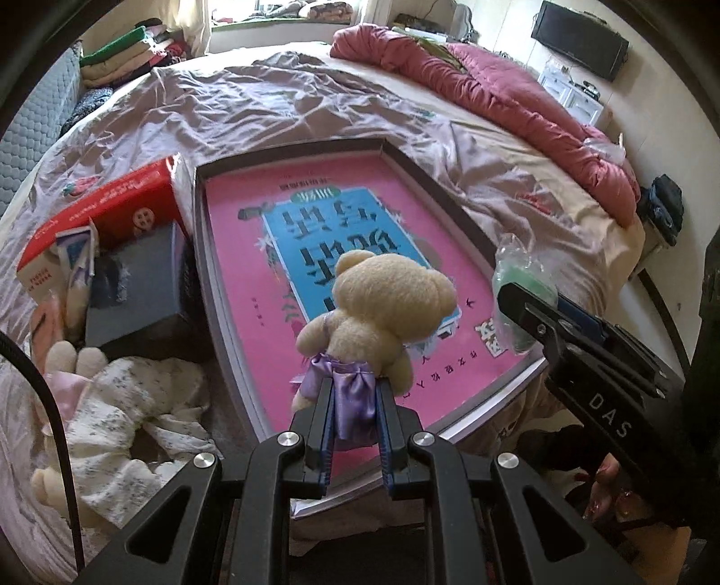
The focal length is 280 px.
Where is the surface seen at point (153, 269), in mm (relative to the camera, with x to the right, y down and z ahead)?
(-118, -26, 126)

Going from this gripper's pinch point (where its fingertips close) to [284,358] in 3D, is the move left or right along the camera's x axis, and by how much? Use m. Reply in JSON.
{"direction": "left", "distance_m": 0.045}

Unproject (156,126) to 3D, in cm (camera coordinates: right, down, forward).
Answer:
(-35.4, -33.2, 30.3)

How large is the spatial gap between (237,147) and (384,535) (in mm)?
411

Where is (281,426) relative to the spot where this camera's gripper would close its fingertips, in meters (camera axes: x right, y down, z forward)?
(-0.044, 0.030, 0.016)

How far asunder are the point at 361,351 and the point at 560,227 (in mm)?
355

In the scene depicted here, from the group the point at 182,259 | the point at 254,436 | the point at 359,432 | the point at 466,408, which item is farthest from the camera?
the point at 466,408

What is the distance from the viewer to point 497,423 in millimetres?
192

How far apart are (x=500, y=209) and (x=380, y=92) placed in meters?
0.463

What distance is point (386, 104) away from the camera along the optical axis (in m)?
0.413

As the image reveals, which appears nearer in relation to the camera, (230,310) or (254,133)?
(230,310)

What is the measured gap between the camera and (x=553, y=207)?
0.322 meters

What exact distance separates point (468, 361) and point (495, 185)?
0.948 ft

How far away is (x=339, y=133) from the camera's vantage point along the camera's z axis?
0.337 m

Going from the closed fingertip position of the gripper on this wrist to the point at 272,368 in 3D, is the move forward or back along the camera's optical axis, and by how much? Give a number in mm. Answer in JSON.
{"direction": "forward", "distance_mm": 33}

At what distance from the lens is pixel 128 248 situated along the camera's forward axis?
131 millimetres

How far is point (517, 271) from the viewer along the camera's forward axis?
0.135 m

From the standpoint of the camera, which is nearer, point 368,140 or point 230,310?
point 230,310

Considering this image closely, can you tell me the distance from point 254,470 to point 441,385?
0.142 m

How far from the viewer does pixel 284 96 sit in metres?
0.412

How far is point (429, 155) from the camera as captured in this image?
330 millimetres

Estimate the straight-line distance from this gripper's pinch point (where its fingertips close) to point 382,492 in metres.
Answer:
0.082

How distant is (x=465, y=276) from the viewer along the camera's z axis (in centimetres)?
22.9

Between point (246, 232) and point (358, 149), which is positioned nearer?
point (246, 232)

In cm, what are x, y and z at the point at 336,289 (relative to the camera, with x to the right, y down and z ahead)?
(-1.0, -1.2, 12.8)

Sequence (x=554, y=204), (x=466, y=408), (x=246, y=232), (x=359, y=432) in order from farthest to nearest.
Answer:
(x=554, y=204), (x=246, y=232), (x=466, y=408), (x=359, y=432)

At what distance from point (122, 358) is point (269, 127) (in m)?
0.330
